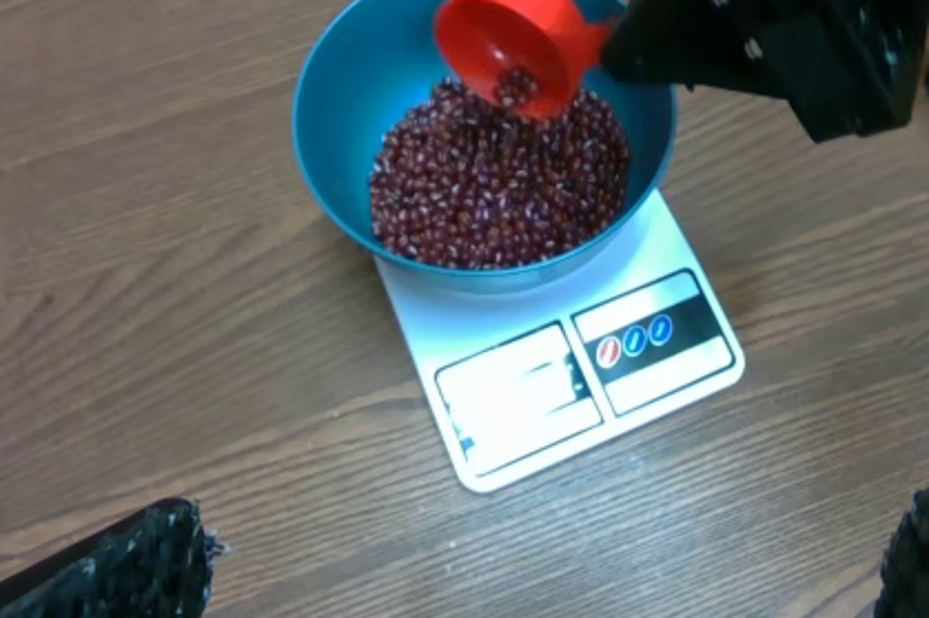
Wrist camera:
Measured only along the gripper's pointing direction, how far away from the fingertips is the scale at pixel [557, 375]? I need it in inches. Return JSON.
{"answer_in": 9.0}
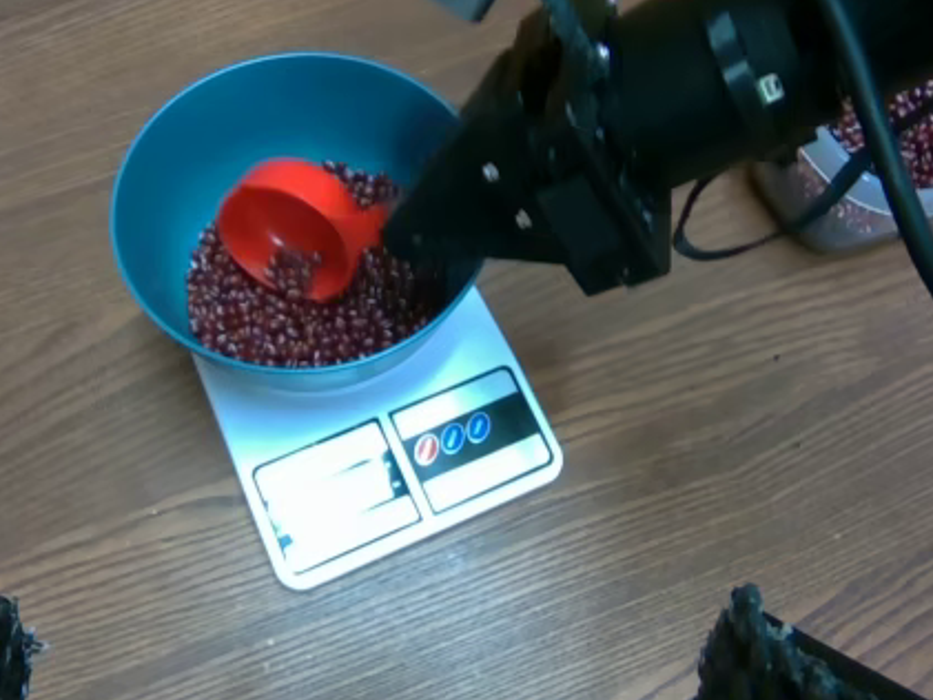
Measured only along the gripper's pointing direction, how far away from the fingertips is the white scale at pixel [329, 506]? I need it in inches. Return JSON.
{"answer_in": 8.5}
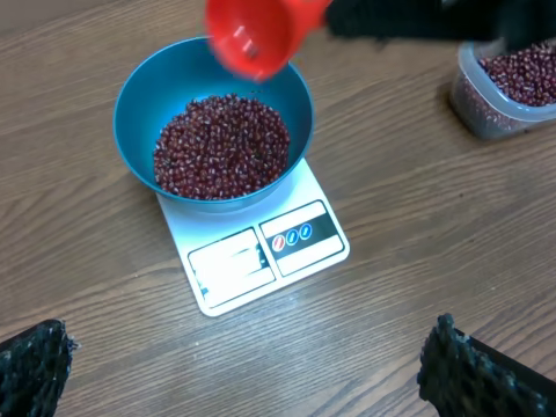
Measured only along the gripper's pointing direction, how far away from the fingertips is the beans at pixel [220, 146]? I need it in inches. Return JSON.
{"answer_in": 10.9}
